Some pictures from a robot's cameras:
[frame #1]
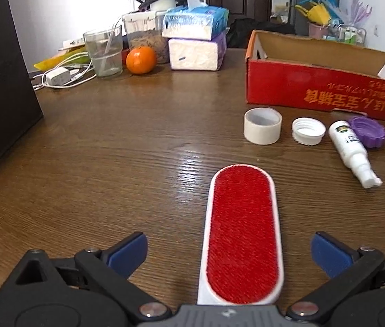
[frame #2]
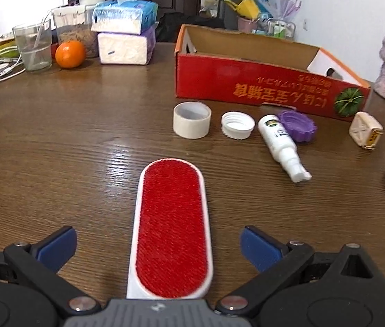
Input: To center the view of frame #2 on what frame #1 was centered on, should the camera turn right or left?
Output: left
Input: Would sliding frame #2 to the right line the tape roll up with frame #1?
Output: yes
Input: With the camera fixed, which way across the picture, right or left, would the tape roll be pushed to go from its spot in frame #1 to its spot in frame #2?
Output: left
